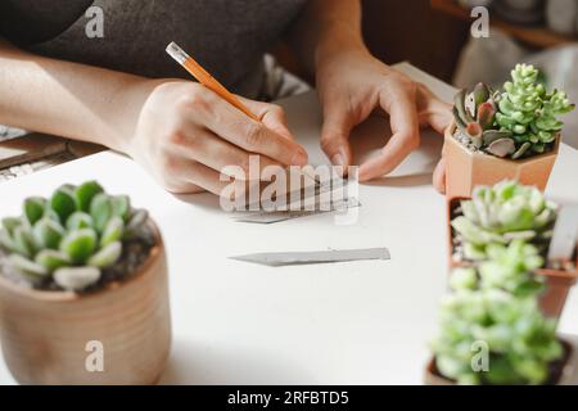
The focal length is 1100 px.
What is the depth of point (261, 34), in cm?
92.6
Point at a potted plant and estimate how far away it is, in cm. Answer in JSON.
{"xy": [495, 339], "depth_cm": 53.8}
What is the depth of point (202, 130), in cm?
72.6
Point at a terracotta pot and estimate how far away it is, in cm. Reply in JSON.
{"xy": [554, 379], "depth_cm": 58.0}
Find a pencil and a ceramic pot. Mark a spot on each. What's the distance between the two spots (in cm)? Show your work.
Pencil: pixel (213, 85), depth: about 73.7 cm
Ceramic pot: pixel (491, 167), depth: about 70.7 cm
Gap across the image: about 19.0 cm
Depth gap = 73.7 - 70.7 = 3.0 cm
Distance = sqrt(gap across the image^2 + depth gap^2) = sqrt(19.0^2 + 3.0^2) = 19.2 cm
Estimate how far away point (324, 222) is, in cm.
73.5
